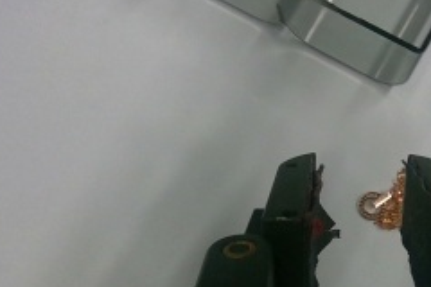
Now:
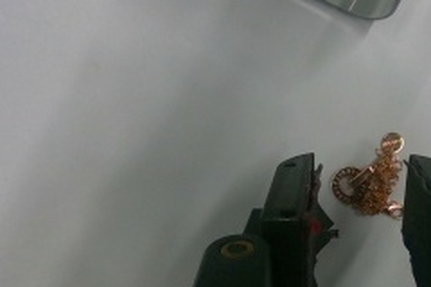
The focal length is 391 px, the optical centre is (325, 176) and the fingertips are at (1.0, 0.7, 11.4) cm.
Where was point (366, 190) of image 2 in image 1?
[385, 210]
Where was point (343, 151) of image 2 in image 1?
[367, 180]
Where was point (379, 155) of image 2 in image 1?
[395, 183]
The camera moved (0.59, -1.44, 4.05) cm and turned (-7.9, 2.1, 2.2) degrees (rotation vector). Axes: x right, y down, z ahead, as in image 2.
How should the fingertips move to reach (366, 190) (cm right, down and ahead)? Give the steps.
Same point in image 1: (385, 210)
Lens distortion: small
Corrected for the turn = (385, 210) rotated by (7.9, -2.1, -2.2) degrees = (370, 154)
Disparity in y = 154 - 190 = -36 px
Pixels from centre = 154 - 176 = -22 px
Depth = (focal length × move down - pixels from centre × move ahead) / disparity = (391 × (-1.44) - (-22) × 4.05) / (-36) = (-563.04 - (-89.1)) / (-36) = -473.94 / (-36) = 13.2 cm
Right of the camera = (x - centre x) × depth / focal length = (366 - 325) × 13.2 / 391 = 1.4 cm
Down from the camera = (y - centre y) × depth / focal length = (190 - 176) × 13.2 / 391 = 0.5 cm
From the fingertips = (right, down, depth) - fingertips = (1.4, 0.5, 13.2) - (1.0, 0.7, 11.4) = (0.4, -0.2, 1.8) cm
Is that point where the fingertips would close? no
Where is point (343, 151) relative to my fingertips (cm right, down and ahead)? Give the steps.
Same point in image 1: (367, 180)
Lens distortion: small
Corrected for the turn = (367, 180) rotated by (7.9, -2.1, -2.2) degrees = (352, 125)
Disparity in y = 125 - 151 = -26 px
Pixels from centre = 125 - 176 = -51 px
Depth = (focal length × move down - pixels from centre × move ahead) / disparity = (391 × (-1.44) - (-51) × 4.05) / (-26) = (-563.04 - (-206.55)) / (-26) = -356.49 / (-26) = 13.7 cm
Right of the camera = (x - centre x) × depth / focal length = (343 - 325) × 13.7 / 391 = 0.6 cm
Down from the camera = (y - centre y) × depth / focal length = (151 - 176) × 13.7 / 391 = -0.9 cm
From the fingertips = (right, down, depth) - fingertips = (0.6, -0.9, 13.7) - (1.0, 0.7, 11.4) = (-0.4, -1.6, 2.3) cm
Is that point where the fingertips would close? no
